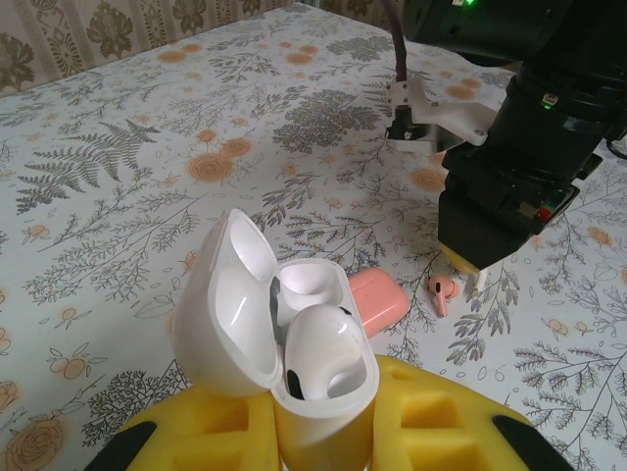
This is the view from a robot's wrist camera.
The range from the camera to the white earbud near (320, 345) is 3 inches.
From the viewpoint of this photo, the surface at (37, 201) is 13 inches away.
The estimated depth of the surface at (417, 277) from the camera is 12 inches.
